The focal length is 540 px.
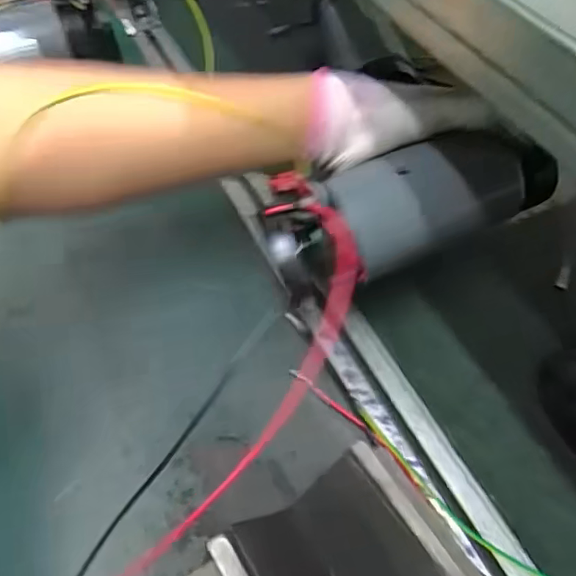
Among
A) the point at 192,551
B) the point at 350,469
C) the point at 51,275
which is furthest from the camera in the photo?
the point at 51,275

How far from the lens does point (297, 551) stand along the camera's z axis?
0.966ft

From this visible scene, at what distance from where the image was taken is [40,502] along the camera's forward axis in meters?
0.361

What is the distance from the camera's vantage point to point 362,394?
0.404 metres

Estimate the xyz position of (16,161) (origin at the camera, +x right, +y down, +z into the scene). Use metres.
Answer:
(-0.159, -0.074, 0.317)

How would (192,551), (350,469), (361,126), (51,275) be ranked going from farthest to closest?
(51,275)
(361,126)
(192,551)
(350,469)

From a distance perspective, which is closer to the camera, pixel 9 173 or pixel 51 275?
pixel 9 173

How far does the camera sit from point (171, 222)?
48.5cm

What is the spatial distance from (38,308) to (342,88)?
0.963 ft

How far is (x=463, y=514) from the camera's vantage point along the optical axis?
355mm

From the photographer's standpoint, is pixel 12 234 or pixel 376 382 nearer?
pixel 376 382

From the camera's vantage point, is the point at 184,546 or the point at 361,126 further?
the point at 361,126

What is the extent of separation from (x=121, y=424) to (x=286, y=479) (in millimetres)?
131

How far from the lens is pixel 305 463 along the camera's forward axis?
37.5 centimetres

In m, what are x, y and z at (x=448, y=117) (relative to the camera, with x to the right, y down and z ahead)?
(0.111, -0.118, 0.374)

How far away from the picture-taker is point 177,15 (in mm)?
739

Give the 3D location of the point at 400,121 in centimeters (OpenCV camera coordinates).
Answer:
(7.9, -11.7, 37.9)

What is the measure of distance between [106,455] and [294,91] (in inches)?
11.44

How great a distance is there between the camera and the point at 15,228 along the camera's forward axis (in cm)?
45.5

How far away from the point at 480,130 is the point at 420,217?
73 millimetres

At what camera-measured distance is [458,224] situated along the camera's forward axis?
1.272 ft

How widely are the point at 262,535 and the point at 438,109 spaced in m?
0.295

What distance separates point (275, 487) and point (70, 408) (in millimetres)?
166
